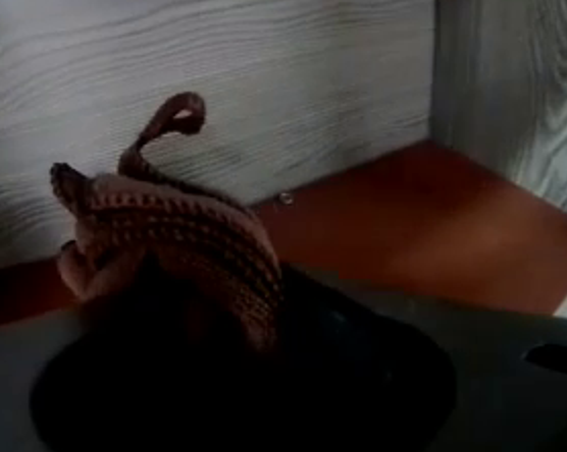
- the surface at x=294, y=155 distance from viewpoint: 17.2 centimetres
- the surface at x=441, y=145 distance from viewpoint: 20.9 centimetres
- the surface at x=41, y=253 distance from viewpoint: 14.4 centimetres
